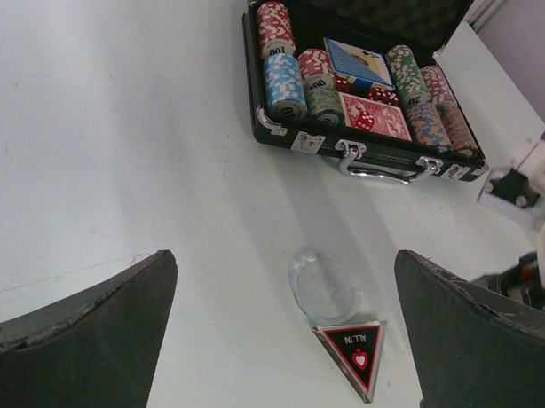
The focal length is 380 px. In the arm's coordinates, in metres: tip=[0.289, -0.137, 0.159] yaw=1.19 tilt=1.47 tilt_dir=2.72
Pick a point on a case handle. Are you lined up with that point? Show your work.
Case handle: at (352, 148)
Where the gripper would land if lowered straight down: (202, 349)
Offset right in the image ≈ 0.120 m
Offset up in the image ≈ 0.197 m
Image right, in the arm's axes = (cos(yaw), sin(yaw)) = (cos(1.19), sin(1.19)) = (0.372, 0.928)
Image up, in the arm's axes = (-sin(yaw), cos(yaw)) = (-0.928, 0.372)
Move = offset right × image right + offset up × image up = 0.120 × (0.372, 0.928) + 0.197 × (-0.928, 0.372) = (-0.138, 0.185) m
New position = tip + move = (0.289, -0.137) + (-0.138, 0.185) = (0.151, 0.048) m
Length of the move = √((-0.138)² + 0.185²) = 0.231 m
Lined up (within 0.02 m)? 0.231 ≥ 0.02, so no
